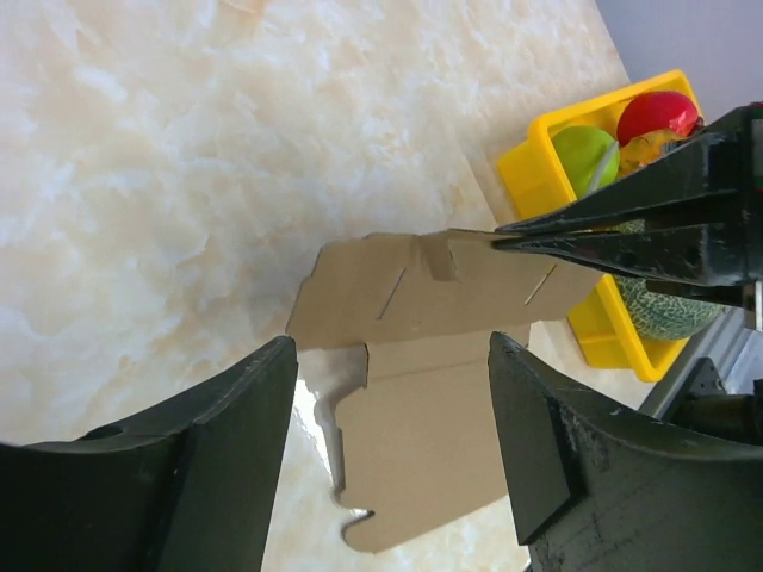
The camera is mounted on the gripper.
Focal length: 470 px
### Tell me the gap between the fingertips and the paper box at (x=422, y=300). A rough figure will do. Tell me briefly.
12 cm from the fingertips.

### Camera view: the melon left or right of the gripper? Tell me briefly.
Easy: right.

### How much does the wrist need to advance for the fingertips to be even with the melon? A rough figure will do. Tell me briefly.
14 cm or so.

